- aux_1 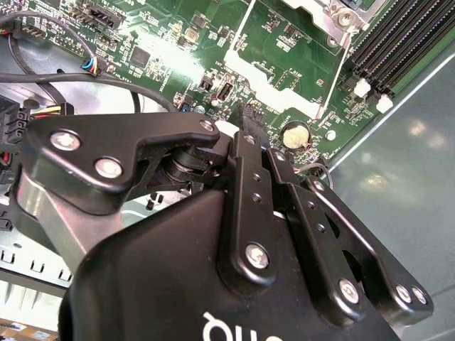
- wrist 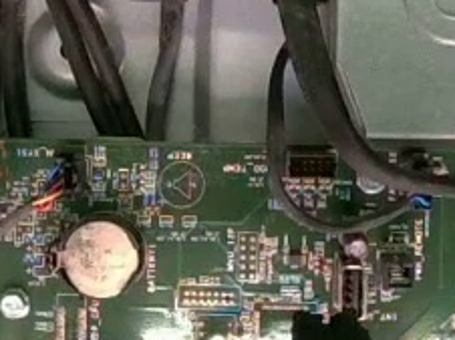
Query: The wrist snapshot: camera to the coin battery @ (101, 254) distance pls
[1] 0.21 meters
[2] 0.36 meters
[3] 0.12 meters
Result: 1
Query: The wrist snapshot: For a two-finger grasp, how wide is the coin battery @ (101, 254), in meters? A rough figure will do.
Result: 0.02 meters
